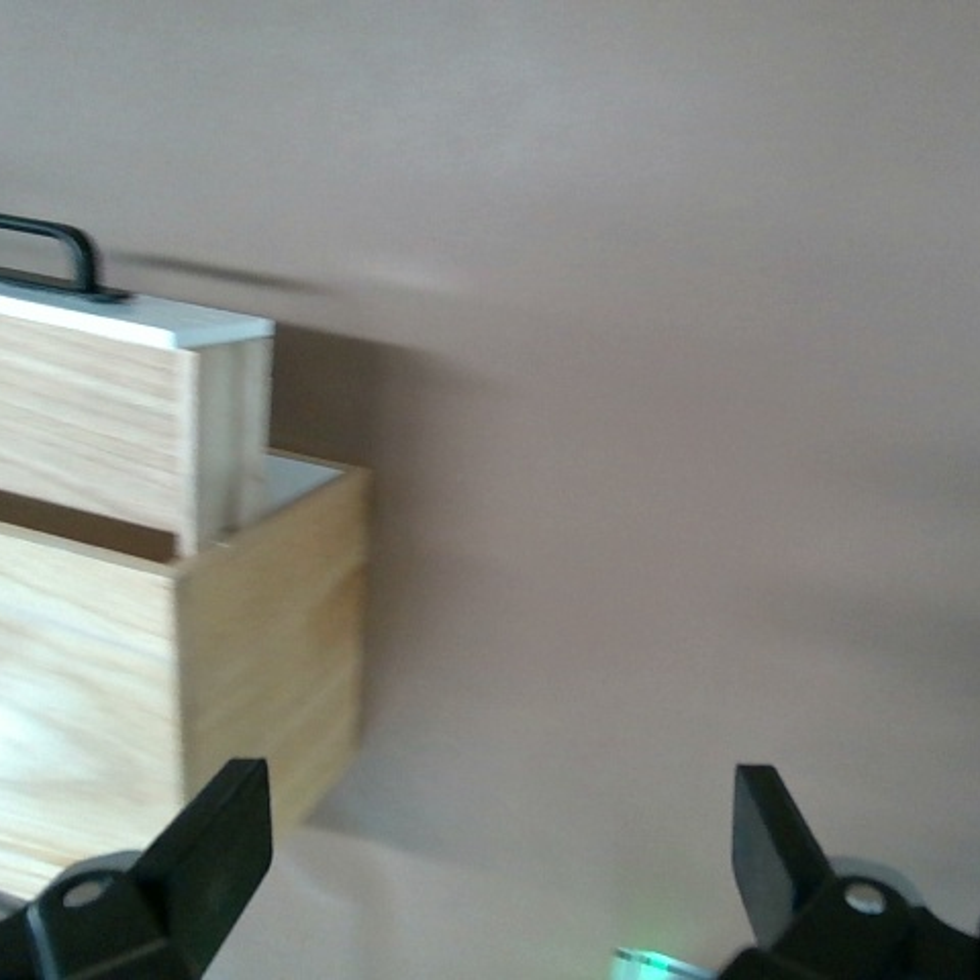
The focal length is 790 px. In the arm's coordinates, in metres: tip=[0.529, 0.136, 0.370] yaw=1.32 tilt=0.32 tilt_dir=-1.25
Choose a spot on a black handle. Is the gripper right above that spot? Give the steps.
Black handle: pixel (86, 264)
Going straight down, the gripper lands at: (691, 426)
Offset right in the image ≈ -0.304 m
Offset up in the image ≈ 0.105 m
Image right, in the arm's axes = (cos(yaw), sin(yaw)) = (cos(1.32), sin(1.32)) = (0.248, 0.969)
Image up, in the arm's axes = (-sin(yaw), cos(yaw)) = (-0.969, 0.248)
Move = offset right * image right + offset up * image up = -0.304 * (0.248, 0.969) + 0.105 * (-0.969, 0.248) = (-0.177, -0.269) m
Goal = tip + move = (0.529, 0.136) + (-0.177, -0.269) = (0.352, -0.133) m
Length of the move = sqrt((-0.177)^2 + (-0.269)^2) = 0.322 m
Lined up (within 0.02 m)? 0.322 >= 0.02, so no
